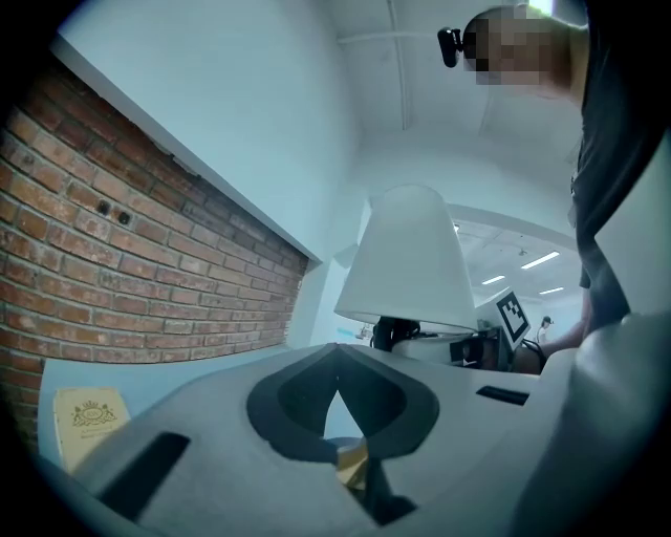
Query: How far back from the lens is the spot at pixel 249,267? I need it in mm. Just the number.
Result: 729
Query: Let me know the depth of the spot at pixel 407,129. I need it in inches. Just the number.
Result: 57.6
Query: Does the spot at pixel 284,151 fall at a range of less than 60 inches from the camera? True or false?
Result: True.
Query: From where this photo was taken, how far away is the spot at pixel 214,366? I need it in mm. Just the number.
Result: 503
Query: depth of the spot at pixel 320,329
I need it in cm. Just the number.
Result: 120.0
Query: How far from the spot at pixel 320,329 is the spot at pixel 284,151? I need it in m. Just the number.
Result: 1.195
